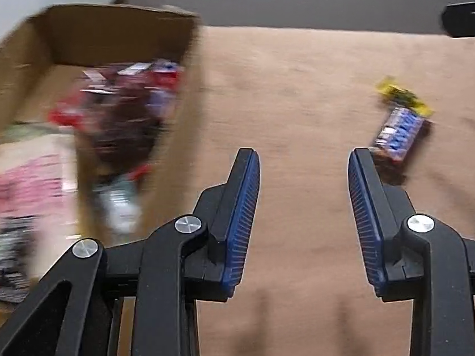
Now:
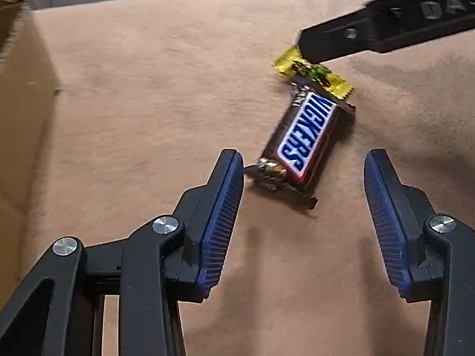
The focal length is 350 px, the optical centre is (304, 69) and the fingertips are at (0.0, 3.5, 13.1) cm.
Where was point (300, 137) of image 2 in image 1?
[397, 137]
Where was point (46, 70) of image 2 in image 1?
[203, 72]
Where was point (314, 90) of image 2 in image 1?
[404, 108]
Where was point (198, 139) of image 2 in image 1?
[322, 134]
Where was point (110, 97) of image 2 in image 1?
[251, 98]
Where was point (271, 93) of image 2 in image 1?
[373, 108]
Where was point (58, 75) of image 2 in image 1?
[205, 77]
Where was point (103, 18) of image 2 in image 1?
[241, 40]
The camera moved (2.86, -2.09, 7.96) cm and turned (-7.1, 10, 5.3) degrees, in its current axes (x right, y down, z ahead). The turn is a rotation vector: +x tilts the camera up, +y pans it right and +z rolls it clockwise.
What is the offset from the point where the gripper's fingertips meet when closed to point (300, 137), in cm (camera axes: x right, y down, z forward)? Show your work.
Match in image 1: (397, 137)
Lens distortion: small
Corrected for the turn = (397, 137) rotated by (7.1, -10, -5.3) degrees = (337, 86)
Disparity in y = 86 - 137 = -51 px
Pixels from centre = 86 - 69 = 17 px
Depth = (focal length * move down - pixels from centre * move ahead) / disparity = (350 * (-2.09) - 17 * 7.96) / (-51) = (-731.5 - 135.32) / (-51) = -866.82 / (-51) = 17.0 cm
Right of the camera = (x - centre x) * depth / focal length = (300 - 304) * 17.0 / 350 = -0.2 cm
Down from the camera = (y - centre y) * depth / focal length = (137 - 69) * 17.0 / 350 = 3.3 cm
Offset = (right, down, depth) - fingertips = (-0.2, 3.3, 17.0) - (0.0, 3.5, 13.1) = (-0.2, -0.2, 3.9) cm
Between the fingers? no
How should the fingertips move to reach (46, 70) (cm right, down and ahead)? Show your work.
Match in image 1: (203, 72)
Lens distortion: too large to triangulate
Depth by eye ~ 16.5 cm
Right of the camera ~ -15.3 cm
Down from the camera ~ 0.1 cm
Offset = (right, down, depth) - fingertips = (-15.3, 0.1, 16.5) - (0.0, 3.5, 13.1) = (-15.3, -3.4, 3.4) cm
Between the fingers? no
